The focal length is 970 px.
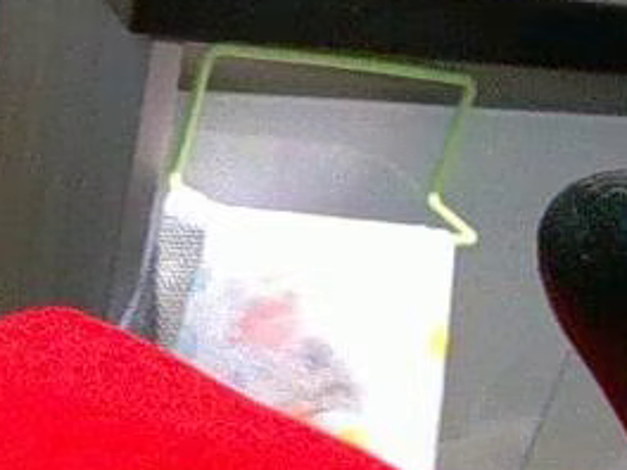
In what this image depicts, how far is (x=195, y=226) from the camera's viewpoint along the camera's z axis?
502mm

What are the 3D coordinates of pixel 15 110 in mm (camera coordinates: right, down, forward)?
(-261, -108, 804)

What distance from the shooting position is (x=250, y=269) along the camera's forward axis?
0.503 meters

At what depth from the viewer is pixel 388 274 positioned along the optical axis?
53.3cm

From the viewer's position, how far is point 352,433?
1.673 ft

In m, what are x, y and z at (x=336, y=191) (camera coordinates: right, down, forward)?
(0.011, -0.027, 0.581)

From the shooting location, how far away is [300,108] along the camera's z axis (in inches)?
21.37

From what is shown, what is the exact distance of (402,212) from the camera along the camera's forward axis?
0.606m

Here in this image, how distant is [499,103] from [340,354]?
192mm

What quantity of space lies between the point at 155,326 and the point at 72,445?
0.294m

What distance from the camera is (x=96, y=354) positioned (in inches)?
10.62

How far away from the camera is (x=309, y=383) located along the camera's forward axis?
20.03 inches

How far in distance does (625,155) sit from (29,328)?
482 millimetres

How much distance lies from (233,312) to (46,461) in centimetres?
28.7

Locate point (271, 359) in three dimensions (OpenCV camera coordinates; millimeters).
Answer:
(-23, 64, 504)

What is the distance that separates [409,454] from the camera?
522 millimetres
